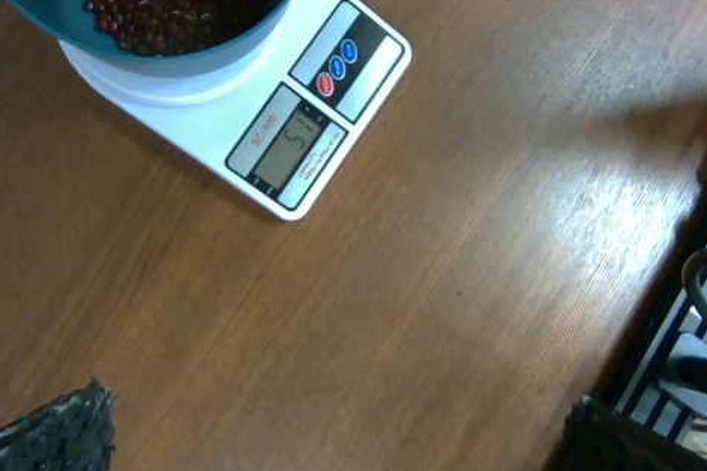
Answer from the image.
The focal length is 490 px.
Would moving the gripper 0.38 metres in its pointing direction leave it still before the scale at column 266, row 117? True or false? false
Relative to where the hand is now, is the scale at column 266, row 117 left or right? left
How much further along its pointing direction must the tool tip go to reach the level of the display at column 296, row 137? 25.2 centimetres
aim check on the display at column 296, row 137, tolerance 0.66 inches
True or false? false
